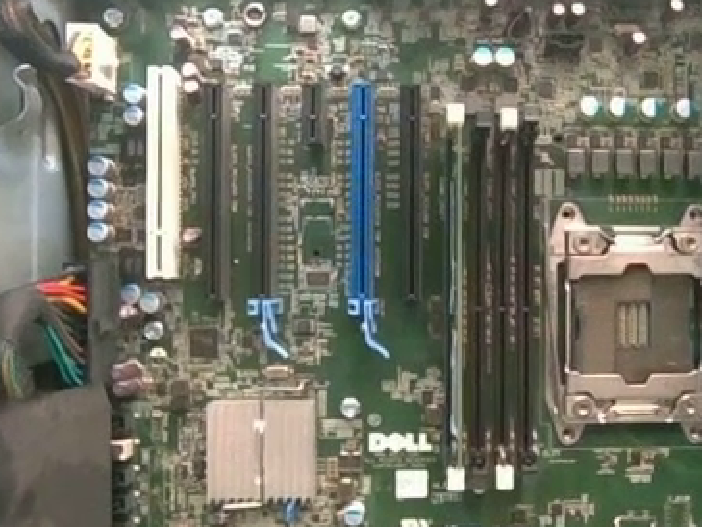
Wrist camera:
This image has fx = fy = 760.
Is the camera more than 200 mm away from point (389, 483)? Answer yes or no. Yes.
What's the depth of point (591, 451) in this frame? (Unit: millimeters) 316
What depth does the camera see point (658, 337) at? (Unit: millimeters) 312
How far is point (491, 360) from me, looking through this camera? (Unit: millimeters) 318
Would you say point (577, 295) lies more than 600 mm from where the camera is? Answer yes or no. No.
